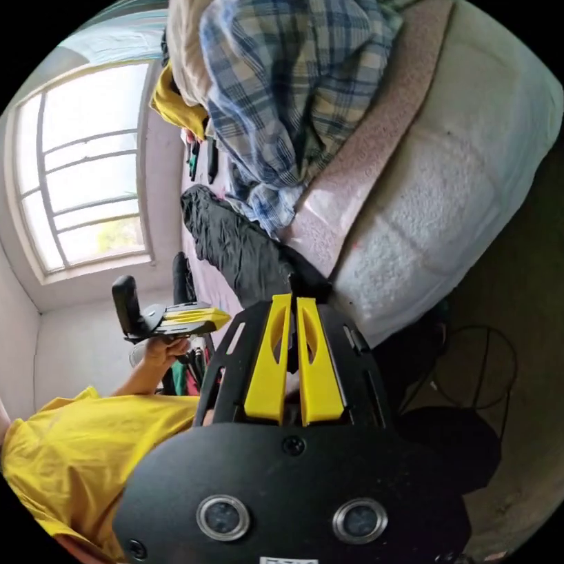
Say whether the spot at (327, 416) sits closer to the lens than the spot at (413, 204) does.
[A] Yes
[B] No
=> A
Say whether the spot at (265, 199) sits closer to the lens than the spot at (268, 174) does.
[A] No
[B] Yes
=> A
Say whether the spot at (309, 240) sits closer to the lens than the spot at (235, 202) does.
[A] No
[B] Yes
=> B
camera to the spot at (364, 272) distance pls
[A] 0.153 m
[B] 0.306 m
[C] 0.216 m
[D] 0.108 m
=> C
